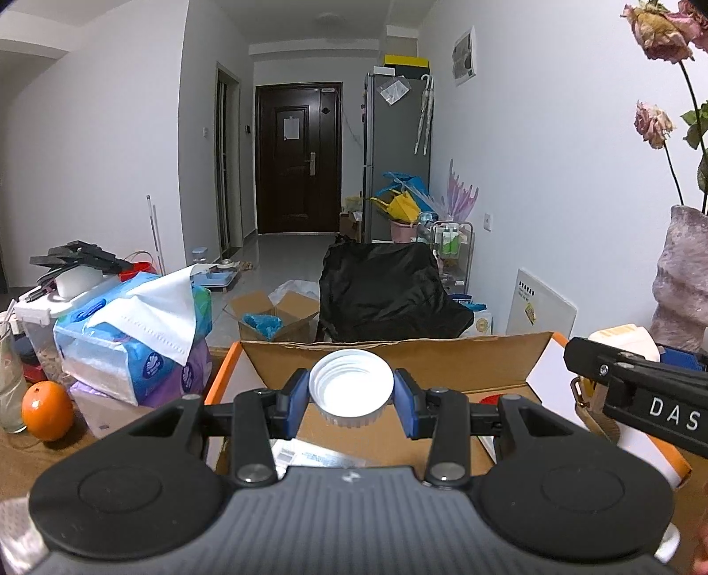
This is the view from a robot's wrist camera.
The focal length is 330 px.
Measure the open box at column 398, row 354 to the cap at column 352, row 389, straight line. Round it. around 17 centimeters
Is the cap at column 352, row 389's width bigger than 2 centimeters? yes
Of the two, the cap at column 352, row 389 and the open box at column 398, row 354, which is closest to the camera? the cap
